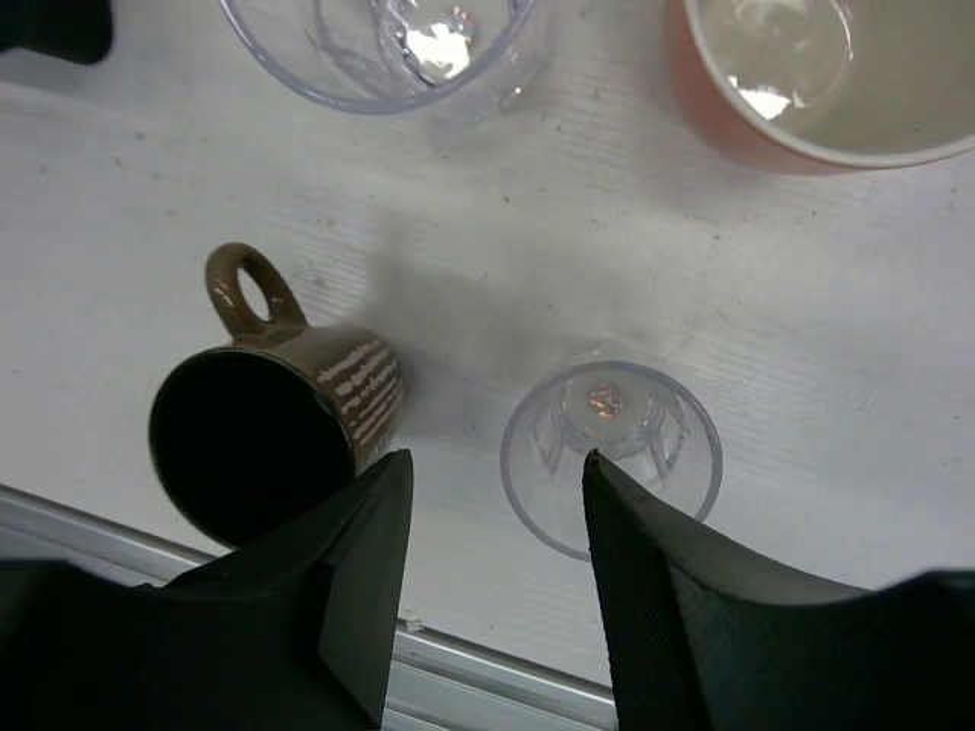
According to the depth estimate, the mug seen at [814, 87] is 198 mm from the camera.
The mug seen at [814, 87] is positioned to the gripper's right.
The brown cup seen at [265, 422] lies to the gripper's left.
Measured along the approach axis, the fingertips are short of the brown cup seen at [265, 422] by 36 mm.
